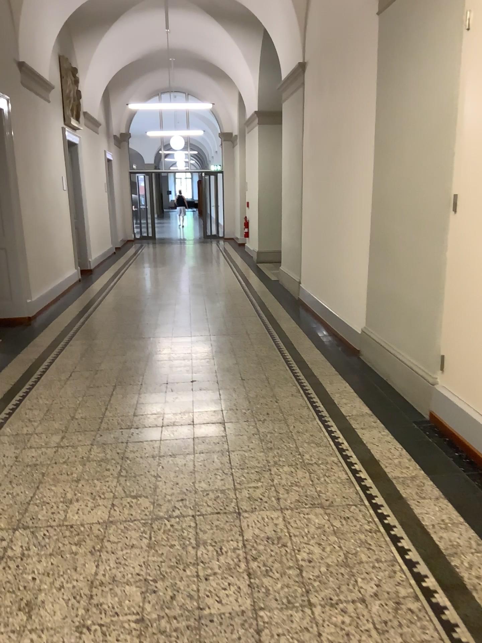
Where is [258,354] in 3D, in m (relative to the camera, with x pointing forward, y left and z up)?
(4.89, -0.15, -0.32)

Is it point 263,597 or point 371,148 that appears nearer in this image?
point 263,597

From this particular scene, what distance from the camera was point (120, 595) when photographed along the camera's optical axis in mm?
1989

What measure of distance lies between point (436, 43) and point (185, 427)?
2.82m

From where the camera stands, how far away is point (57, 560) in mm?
2184

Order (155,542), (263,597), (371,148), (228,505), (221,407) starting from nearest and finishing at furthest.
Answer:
(263,597) → (155,542) → (228,505) → (221,407) → (371,148)

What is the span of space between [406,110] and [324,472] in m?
2.53

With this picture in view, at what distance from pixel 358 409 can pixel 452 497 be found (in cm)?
112

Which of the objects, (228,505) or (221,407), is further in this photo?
(221,407)

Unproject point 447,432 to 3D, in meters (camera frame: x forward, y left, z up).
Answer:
(3.25, -1.25, -0.68)

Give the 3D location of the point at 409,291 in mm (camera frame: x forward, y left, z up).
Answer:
(3785, -1187, 200)

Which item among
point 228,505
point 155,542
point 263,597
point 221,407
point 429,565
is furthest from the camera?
point 221,407

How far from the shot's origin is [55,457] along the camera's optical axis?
3.03m

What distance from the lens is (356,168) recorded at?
186 inches

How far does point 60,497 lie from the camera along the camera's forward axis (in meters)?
2.63

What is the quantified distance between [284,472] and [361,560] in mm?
748

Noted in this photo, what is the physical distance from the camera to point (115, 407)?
3.73 meters

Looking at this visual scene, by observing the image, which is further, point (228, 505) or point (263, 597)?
point (228, 505)

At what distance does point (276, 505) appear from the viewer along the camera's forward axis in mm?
2545

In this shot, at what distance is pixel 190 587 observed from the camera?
2.02 metres

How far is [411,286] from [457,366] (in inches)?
29.5

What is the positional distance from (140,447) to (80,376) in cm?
145

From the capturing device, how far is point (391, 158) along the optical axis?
4.04 meters
